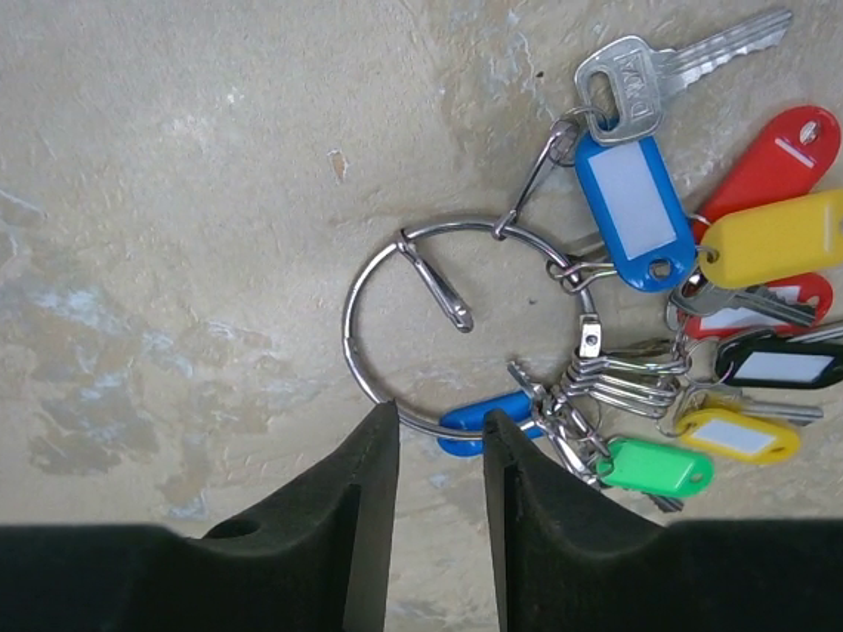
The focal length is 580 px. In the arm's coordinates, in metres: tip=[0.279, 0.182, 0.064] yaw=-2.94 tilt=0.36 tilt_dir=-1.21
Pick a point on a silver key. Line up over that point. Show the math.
Silver key: pixel (645, 77)
Going straight down, the gripper lands at: (449, 327)
Gap right in the picture ≈ 0.051 m
Gap up in the picture ≈ 0.076 m
Picture right, in the arm's axes = (cos(yaw), sin(yaw)) = (cos(-2.94), sin(-2.94)) = (-0.980, -0.200)
Picture up, in the arm's axes = (-sin(yaw), cos(yaw)) = (0.200, -0.980)
Move = gap right × picture right + gap up × picture up = 0.051 × (-0.980, -0.200) + 0.076 × (0.200, -0.980) = (-0.035, -0.085) m
Target = tip + move = (0.279, 0.182) + (-0.035, -0.085) = (0.244, 0.097) m
Length of the move = √((-0.035)² + (-0.085)²) = 0.092 m
Lined up already (within 0.02 m)? 0.092 ≥ 0.02, so no
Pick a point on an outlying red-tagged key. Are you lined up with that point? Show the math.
Outlying red-tagged key: pixel (796, 147)
Going straight down, the gripper lands at: (449, 327)
Gap right in the picture ≈ 0.094 m
Gap up in the picture ≈ 0.060 m
Picture right, in the arm's axes = (cos(yaw), sin(yaw)) = (cos(-2.94), sin(-2.94)) = (-0.980, -0.200)
Picture up, in the arm's axes = (-sin(yaw), cos(yaw)) = (0.200, -0.980)
Move = gap right × picture right + gap up × picture up = 0.094 × (-0.980, -0.200) + 0.060 × (0.200, -0.980) = (-0.080, -0.078) m
Target = tip + move = (0.279, 0.182) + (-0.080, -0.078) = (0.199, 0.104) m
Length of the move = √((-0.080)² + (-0.078)²) = 0.112 m
Lined up (within 0.02 m)? 0.112 ≥ 0.02, so no
